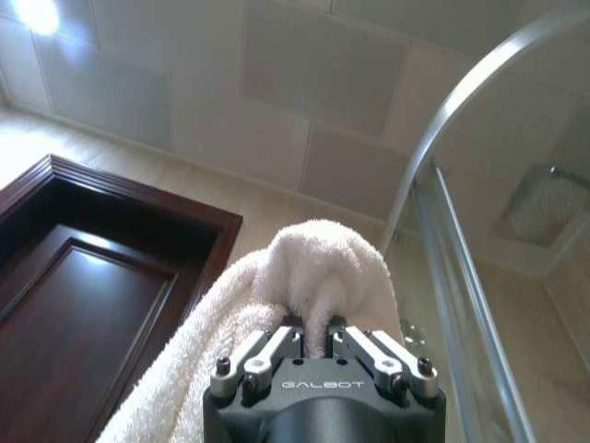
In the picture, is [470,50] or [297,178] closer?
[470,50]

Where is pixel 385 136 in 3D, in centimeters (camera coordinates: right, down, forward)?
(34.9, -26.7, 119.2)

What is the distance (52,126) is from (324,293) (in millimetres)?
1654

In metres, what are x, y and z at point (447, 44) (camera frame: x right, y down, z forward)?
(0.505, -0.457, 1.008)

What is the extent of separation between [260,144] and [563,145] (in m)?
1.14

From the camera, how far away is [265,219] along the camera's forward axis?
49.91 inches

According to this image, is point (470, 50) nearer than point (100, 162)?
Yes

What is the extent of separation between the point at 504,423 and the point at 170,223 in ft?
3.69

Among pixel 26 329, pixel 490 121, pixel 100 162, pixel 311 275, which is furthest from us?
pixel 100 162

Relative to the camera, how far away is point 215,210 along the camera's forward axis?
3.979 feet

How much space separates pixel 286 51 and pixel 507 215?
39.79 inches

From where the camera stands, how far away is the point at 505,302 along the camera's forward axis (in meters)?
1.19

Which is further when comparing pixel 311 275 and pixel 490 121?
pixel 490 121

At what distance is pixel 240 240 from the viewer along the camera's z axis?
1167mm

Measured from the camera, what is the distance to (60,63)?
127.0 centimetres

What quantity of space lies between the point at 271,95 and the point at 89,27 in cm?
74.8

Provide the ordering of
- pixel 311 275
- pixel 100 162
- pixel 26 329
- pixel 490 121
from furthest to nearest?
pixel 100 162, pixel 490 121, pixel 26 329, pixel 311 275

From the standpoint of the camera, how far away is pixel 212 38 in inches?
44.89

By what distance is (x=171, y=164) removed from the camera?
1356 millimetres

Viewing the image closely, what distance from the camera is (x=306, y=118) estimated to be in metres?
1.22

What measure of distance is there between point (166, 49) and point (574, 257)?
5.658ft

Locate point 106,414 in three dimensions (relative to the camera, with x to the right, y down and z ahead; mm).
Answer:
(-509, 377, 791)

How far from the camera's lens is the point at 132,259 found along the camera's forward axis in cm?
114.2
